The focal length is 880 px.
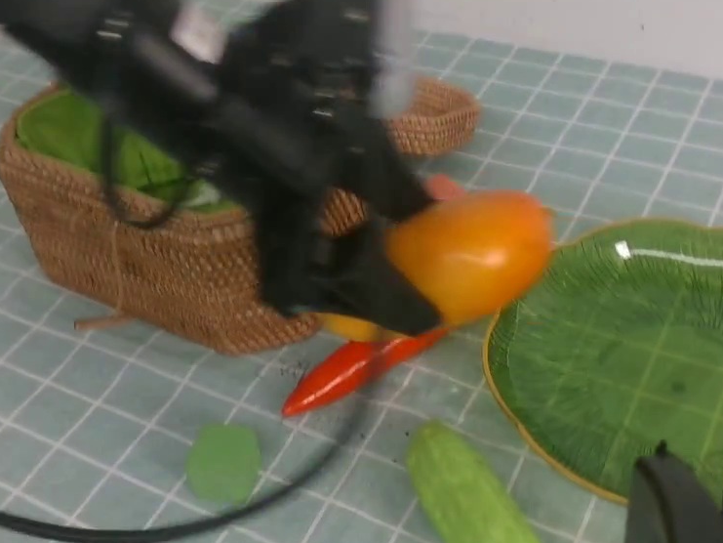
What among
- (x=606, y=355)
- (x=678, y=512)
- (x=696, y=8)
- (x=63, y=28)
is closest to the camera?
(x=678, y=512)

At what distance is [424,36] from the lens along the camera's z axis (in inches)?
38.00

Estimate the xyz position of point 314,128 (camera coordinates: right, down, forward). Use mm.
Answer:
(-19, -59, 367)

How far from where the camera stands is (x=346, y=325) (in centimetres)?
42.3

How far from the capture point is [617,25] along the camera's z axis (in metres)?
0.86

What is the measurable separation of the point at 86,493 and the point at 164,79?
33.9cm

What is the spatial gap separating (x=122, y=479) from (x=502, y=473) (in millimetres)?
248

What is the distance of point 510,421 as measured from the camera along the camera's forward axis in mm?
558

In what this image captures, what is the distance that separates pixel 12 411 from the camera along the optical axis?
0.64 meters

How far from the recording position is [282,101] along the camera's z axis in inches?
14.17

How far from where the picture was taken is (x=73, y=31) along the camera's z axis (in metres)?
0.32

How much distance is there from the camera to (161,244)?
0.57 metres

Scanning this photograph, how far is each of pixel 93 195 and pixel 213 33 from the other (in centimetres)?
27.9

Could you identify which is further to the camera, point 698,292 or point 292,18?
point 698,292

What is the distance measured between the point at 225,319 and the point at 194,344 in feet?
0.21

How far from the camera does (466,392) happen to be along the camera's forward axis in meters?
0.60

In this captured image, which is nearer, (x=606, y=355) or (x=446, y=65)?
(x=606, y=355)

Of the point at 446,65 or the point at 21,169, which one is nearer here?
the point at 21,169

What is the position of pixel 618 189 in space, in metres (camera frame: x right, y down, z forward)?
(0.213, -0.067, 0.739)

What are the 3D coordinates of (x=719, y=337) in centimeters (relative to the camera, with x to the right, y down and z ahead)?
(24.5, 4.5, 60.8)

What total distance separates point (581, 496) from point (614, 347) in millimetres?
125

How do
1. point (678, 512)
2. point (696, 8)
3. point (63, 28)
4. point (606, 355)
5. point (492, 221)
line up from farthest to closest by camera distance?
point (696, 8), point (606, 355), point (492, 221), point (63, 28), point (678, 512)

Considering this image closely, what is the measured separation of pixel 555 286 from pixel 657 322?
75 millimetres
